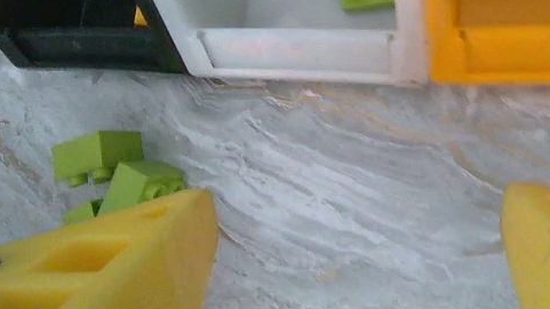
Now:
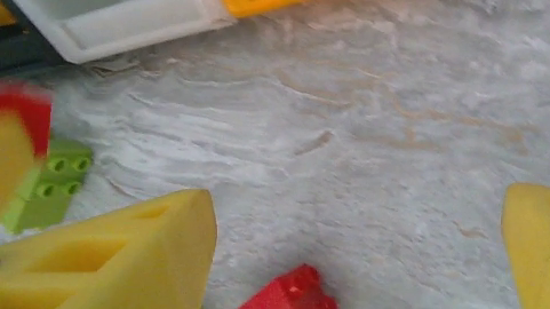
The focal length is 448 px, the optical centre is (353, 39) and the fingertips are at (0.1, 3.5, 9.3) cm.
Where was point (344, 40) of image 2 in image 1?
[547, 131]
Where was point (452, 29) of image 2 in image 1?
out of view
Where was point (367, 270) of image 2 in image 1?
out of view
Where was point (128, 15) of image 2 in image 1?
[289, 45]
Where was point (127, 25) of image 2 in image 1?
[282, 55]
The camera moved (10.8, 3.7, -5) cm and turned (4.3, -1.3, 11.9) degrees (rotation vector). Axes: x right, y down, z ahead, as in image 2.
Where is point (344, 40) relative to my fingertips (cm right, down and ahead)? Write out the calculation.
Match in image 1: (547, 131)
Lens distortion: small
Corrected for the turn = (547, 131) rotated by (-4.3, 1.3, -11.9) degrees = (581, 123)
Disparity in x = 581 − 344 = 237 px
Pixels from centre = 581 − 353 = 228 px
Depth = (focal length × move right − pixels from centre × move ahead) ÷ disparity = (448 × 10.8 − 228 × (-5)) ÷ 237 = (4838.4 − (-1140)) ÷ 237 = 5978.4 ÷ 237 = 25.2 cm
Right of the camera = (x − centre x) × depth ÷ focal length = (344 − 353) × 25.2 ÷ 448 = -0.5 cm
Down from the camera = (y − centre y) × depth ÷ focal length = (40 − 39) × 25.2 ÷ 448 = 0.1 cm
Offset = (right, down, depth) − fingertips = (-0.5, 0.1, 25.2) − (0.1, 3.5, 9.3) = (-0.6, -3.4, 15.9) cm
Is that point where the fingertips would close? no
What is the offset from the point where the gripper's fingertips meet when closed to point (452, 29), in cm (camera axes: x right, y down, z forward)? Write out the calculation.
Match in image 1: out of view, so can't triangulate
Estimated depth ≈ 23.2 cm
Right of the camera = (x − centre x) × depth ÷ focal length = (452 − 353) × 23.2 ÷ 448 = 5.1 cm
Down from the camera = (y − centre y) × depth ÷ focal length = (29 − 39) × 23.2 ÷ 448 = -0.5 cm
Offset = (right, down, depth) − fingertips = (5.1, -0.5, 23.2) − (0.1, 3.5, 9.3) = (5.0, -4.0, 13.9) cm
Is that point where the fingertips would close? no
